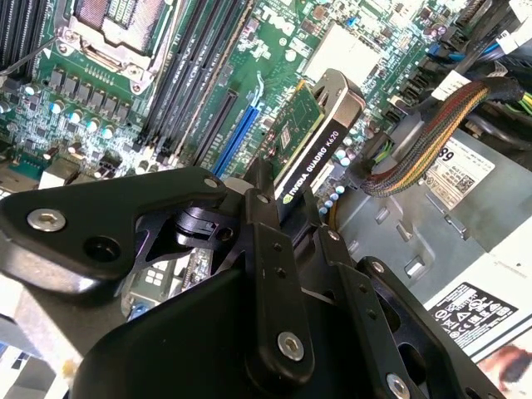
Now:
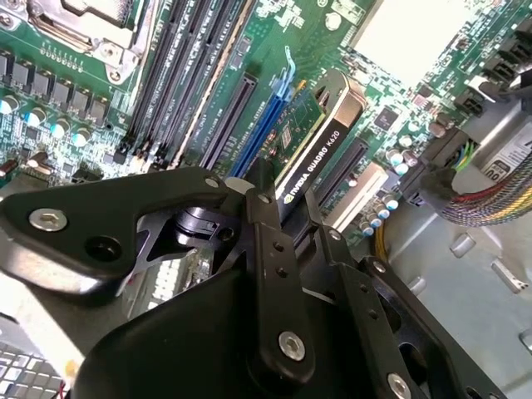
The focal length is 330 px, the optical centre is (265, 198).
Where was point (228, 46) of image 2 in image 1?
[217, 70]
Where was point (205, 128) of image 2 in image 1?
[200, 127]
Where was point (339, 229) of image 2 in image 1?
hidden
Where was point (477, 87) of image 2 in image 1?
[394, 103]
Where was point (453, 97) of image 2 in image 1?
[380, 110]
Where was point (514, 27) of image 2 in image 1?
[416, 63]
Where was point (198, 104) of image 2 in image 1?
[195, 110]
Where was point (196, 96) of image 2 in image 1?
[194, 104]
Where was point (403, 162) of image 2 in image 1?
[346, 156]
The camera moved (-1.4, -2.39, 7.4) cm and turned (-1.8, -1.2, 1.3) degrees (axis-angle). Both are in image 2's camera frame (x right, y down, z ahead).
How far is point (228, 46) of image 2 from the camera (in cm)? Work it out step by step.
Match in image 1: (217, 70)
Lens distortion: small
Without the rotation = (217, 70) rotated by (1.8, 1.2, -1.3) degrees = (220, 59)
Parallax in y = 59 - 46 = 13 px
Pixels from centre = 59 - 198 = -139 px
Depth = (focal length * move down - pixels from centre * move ahead) / parallax = (330 * (-2.39) - (-139) * 7.4) / 13 = (-788.7 - (-1028.6)) / 13 = 239.9 / 13 = 18.5 cm
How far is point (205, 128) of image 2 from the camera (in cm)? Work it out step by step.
Match in image 1: (200, 127)
Lens distortion: small
Without the rotation = (200, 127) rotated by (1.8, 1.2, -1.3) degrees = (205, 118)
Parallax in y = 118 - 128 = -10 px
Pixels from centre = 118 - 198 = -80 px
Depth = (focal length * move down - pixels from centre * move ahead) / parallax = (330 * (-2.39) - (-80) * 7.4) / (-10) = (-788.7 - (-592)) / (-10) = -196.7 / (-10) = 19.7 cm
